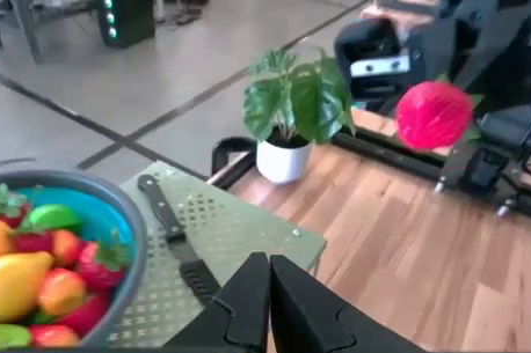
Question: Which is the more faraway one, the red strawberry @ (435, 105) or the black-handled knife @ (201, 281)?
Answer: The black-handled knife

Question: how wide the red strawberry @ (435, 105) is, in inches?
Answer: About 1.4 inches

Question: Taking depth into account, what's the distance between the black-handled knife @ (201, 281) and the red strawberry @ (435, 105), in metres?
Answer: About 0.237 metres

